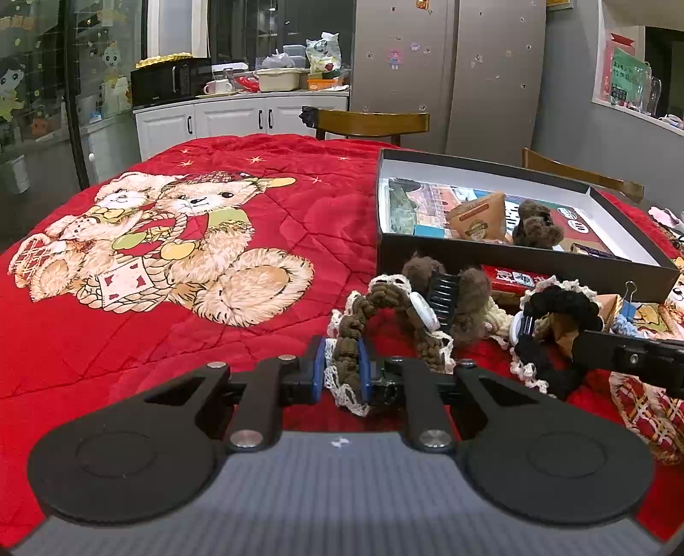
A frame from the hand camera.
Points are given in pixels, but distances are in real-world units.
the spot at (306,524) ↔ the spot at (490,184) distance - 421 mm.
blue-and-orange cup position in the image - No blue-and-orange cup visible.
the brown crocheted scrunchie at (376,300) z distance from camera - 152 mm.
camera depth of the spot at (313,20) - 1690 mm.
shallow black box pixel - (513,257)
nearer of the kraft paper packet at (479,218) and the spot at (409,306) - The spot at (409,306).
